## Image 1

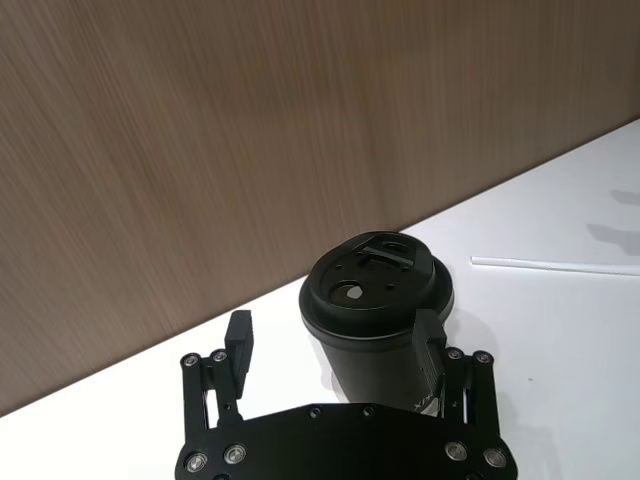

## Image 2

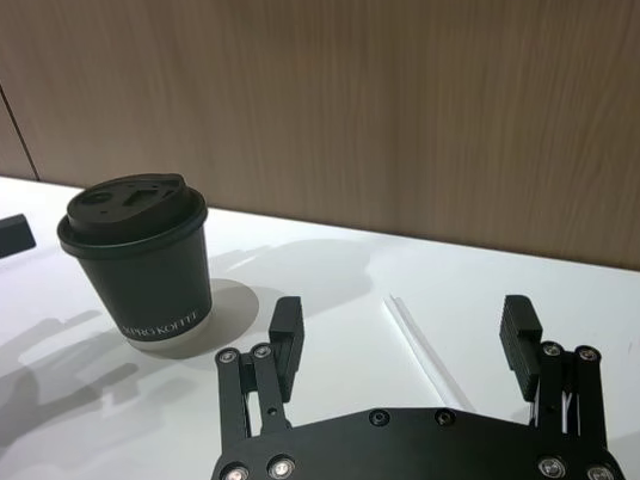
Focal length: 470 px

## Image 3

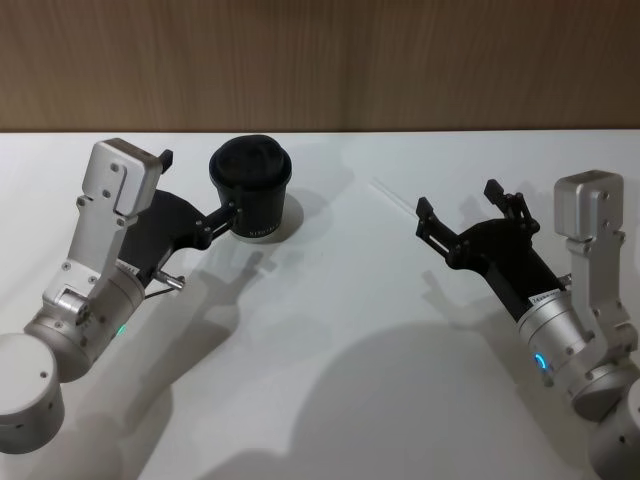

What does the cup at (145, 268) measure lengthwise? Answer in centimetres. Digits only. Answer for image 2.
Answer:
11.7
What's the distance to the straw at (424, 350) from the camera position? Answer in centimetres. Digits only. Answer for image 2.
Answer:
32.6
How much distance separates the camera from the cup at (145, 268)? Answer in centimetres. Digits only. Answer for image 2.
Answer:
28.3
